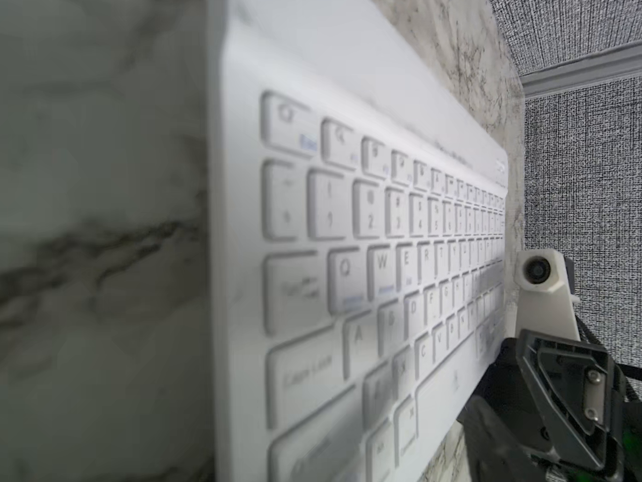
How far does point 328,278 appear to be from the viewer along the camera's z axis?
0.083 metres

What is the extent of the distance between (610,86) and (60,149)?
2.402 feet

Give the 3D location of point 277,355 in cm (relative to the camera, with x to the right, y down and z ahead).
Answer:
(-0.9, 2.4, 7.3)

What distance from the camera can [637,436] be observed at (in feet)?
0.538

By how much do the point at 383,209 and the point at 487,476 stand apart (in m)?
0.070

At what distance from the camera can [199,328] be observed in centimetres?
8.2

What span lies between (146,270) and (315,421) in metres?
0.052

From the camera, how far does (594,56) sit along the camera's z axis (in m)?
0.460

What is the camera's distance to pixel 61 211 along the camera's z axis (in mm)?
63

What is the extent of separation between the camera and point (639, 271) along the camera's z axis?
455 millimetres

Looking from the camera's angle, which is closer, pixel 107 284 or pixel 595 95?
pixel 107 284

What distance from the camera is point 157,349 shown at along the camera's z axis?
75 mm

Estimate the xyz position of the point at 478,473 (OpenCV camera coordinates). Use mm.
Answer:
(37, 52, 68)

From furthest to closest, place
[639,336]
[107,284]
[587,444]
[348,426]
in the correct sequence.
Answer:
[639,336]
[587,444]
[348,426]
[107,284]

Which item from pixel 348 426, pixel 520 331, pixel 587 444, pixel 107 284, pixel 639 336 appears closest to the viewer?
pixel 107 284

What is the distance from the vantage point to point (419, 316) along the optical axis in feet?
0.396

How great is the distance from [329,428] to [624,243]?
2.162 feet

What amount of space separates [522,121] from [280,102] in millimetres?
563

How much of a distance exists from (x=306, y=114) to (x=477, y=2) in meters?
0.310

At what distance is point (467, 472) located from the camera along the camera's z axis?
24.5 centimetres

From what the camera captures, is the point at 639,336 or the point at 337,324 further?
the point at 639,336

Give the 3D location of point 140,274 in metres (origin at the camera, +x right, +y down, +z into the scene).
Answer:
(-0.037, 0.006, 0.072)

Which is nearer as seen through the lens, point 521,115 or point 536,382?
point 536,382
